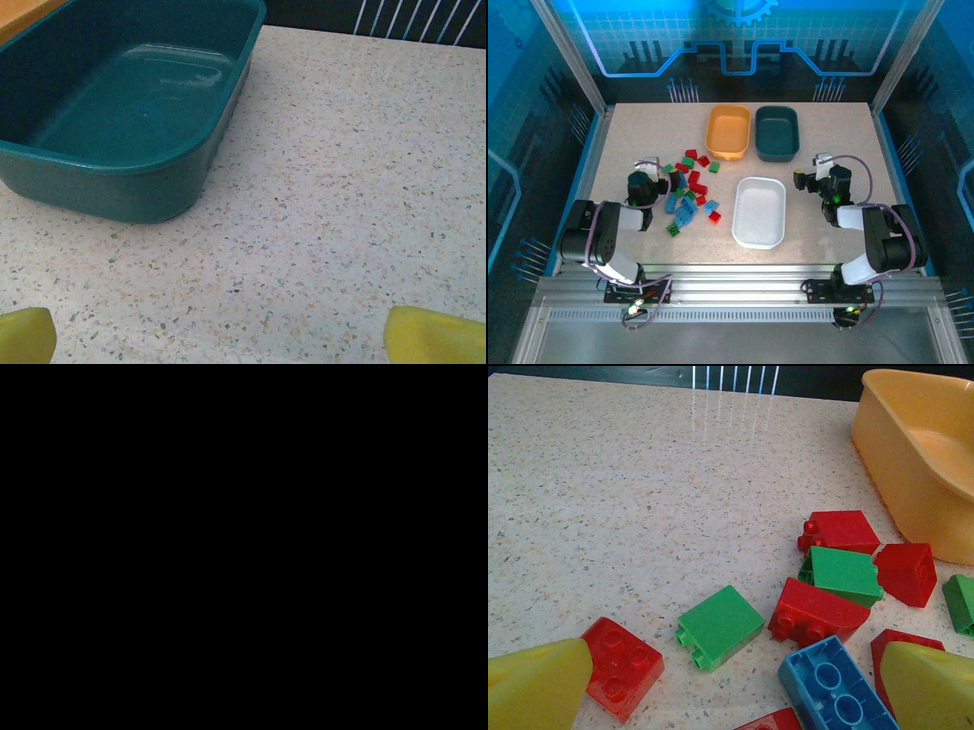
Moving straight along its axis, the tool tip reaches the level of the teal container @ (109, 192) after 9.5 cm.
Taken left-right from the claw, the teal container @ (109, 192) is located 5.8 cm to the left.
